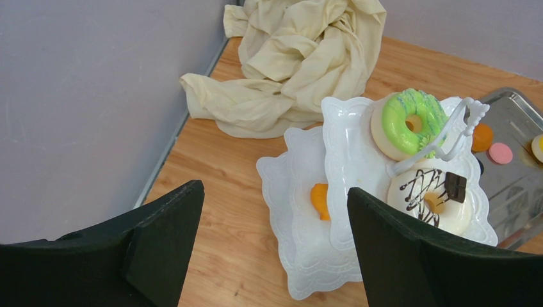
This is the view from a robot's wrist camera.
<question>Do we move right or left to line up with the green doughnut located at <410, 103>?
[A] left
[B] right</question>
<answer>[B]</answer>
<question>30 cm forward along the gripper axis — would that still leave it short of the green doughnut located at <410, 103>?
[A] No
[B] Yes</question>
<answer>[A]</answer>
